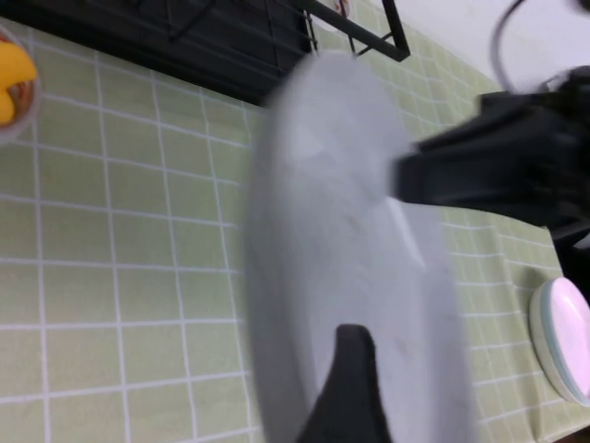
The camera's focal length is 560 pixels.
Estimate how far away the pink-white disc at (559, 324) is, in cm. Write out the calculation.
Actual size ≈ 18.0 cm
Endpoints: (559, 278), (559, 394)
Size in pixels = 394 − 278 = 116 px
Depth = focal length × actual size / size in pixels = 560 × 18.0 / 116 = 86.9 cm
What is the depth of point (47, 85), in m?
0.417
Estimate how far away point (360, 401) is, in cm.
8.2
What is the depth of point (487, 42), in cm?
96.7
